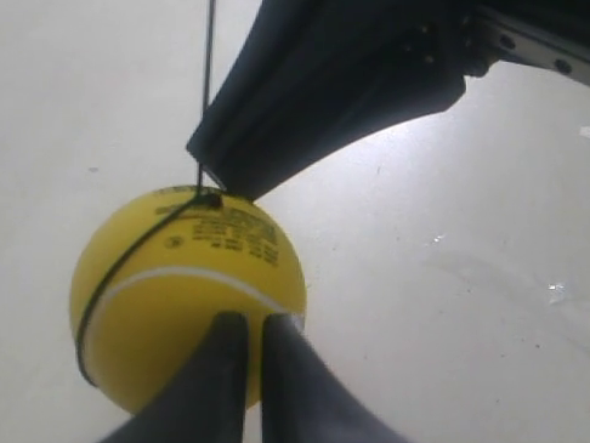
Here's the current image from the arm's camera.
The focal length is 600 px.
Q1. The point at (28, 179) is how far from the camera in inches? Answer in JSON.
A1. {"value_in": 11.7}

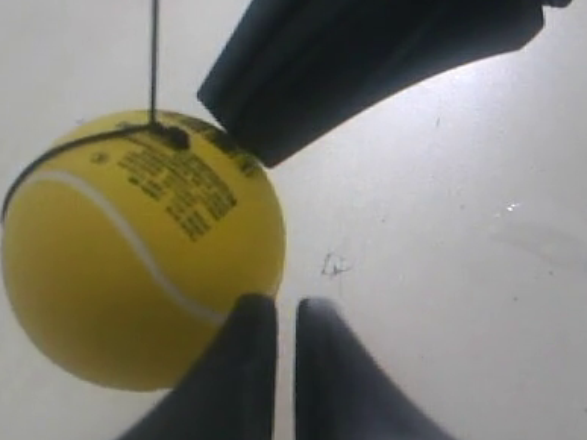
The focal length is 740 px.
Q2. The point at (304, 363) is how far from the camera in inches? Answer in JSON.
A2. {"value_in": 3.8}

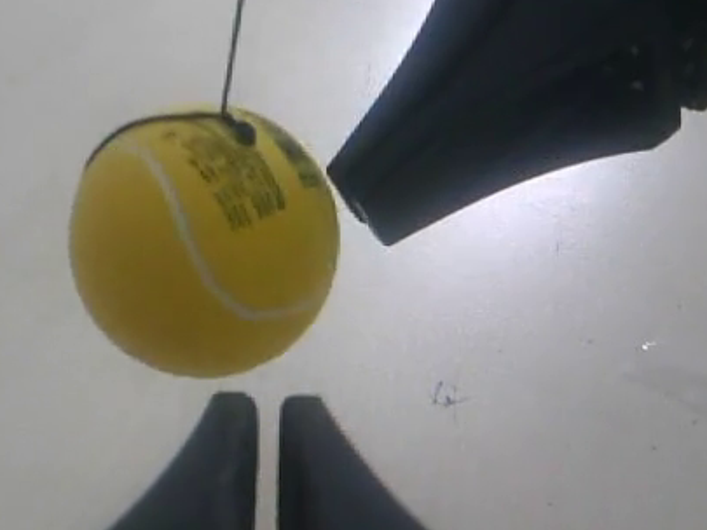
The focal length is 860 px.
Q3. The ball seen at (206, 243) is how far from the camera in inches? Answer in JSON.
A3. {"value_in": 4.1}

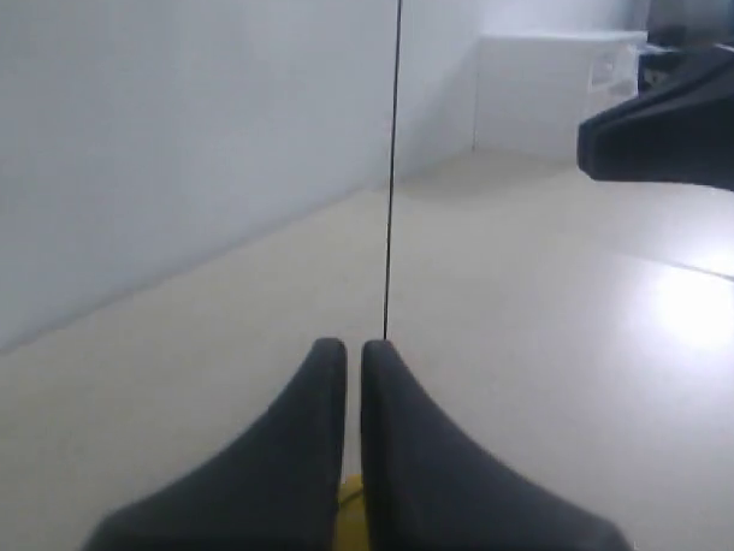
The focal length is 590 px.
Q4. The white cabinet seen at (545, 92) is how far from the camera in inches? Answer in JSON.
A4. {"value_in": 43.6}

